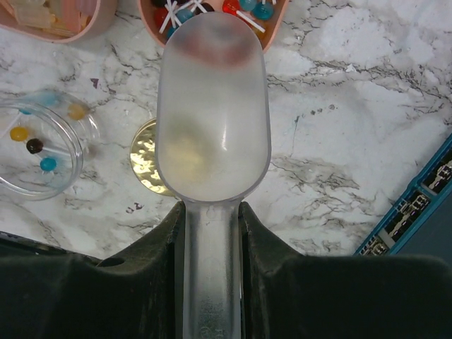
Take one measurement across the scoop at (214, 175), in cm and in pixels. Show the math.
Actual size ≈ 4.9 cm
Endpoints: (159, 175), (264, 175)
Size in pixels = 264 − 159 = 105 px
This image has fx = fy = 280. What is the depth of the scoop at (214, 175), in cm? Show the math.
Depth = focal length × actual size / size in pixels = 280 × 4.9 / 105 = 13.1 cm
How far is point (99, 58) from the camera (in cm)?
24.5
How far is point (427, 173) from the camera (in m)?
0.294
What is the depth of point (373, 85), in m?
0.262
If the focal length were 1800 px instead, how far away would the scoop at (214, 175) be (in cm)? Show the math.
Depth = focal length × actual size / size in pixels = 1800 × 4.9 / 105 = 84.0 cm
